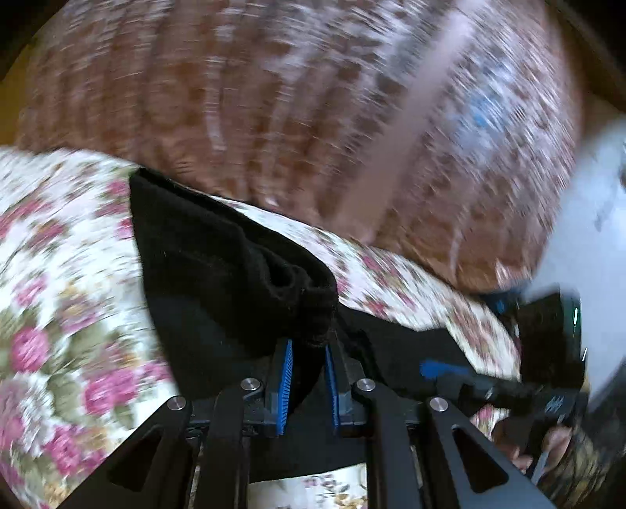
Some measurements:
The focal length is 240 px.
Which has the larger depth value, pixel (404, 109) or pixel (393, 225)? Answer in a sentence.
Answer:
For pixel (404, 109) versus pixel (393, 225), the deeper object is pixel (393, 225).
Which has the larger depth value, pixel (135, 345) or pixel (493, 318)? Answer in a sentence.
Answer:
For pixel (135, 345) versus pixel (493, 318), the deeper object is pixel (493, 318).
Which has the larger depth value, pixel (155, 208) or pixel (504, 204)? Answer in a sentence.
Answer:
For pixel (155, 208) versus pixel (504, 204), the deeper object is pixel (504, 204).
What's the camera depth reading for pixel (237, 80)? No need to be exact. Answer in a sentence.
Answer:
The z-distance from the camera to pixel (237, 80) is 34 centimetres.
